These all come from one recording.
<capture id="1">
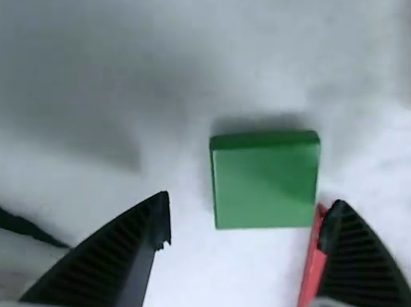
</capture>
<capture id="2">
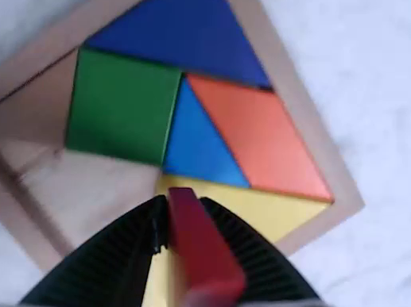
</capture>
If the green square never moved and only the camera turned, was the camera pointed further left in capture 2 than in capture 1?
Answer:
No.
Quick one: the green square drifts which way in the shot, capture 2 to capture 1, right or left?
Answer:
Right.
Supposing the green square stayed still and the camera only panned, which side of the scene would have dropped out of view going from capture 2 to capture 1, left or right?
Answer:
Right.
